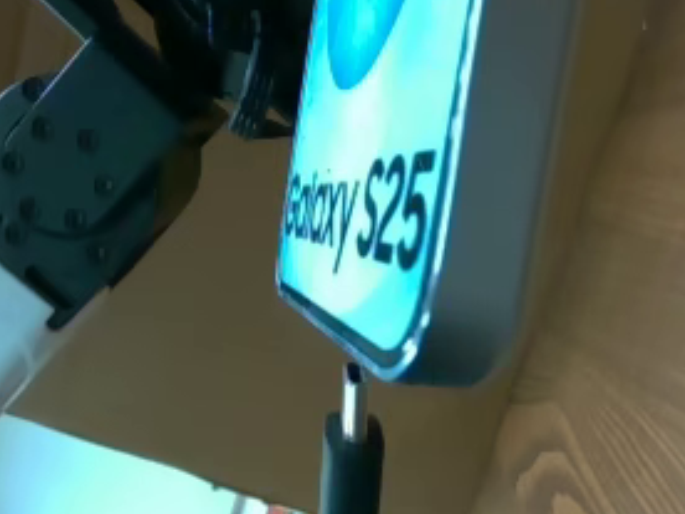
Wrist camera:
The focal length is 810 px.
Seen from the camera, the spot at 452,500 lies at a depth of 876 millimetres.
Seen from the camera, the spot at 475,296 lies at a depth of 56 millimetres.
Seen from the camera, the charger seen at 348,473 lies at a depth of 89 millimetres.
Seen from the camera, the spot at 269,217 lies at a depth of 814 millimetres.
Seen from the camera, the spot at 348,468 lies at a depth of 89 millimetres.
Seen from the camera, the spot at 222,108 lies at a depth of 290 millimetres.
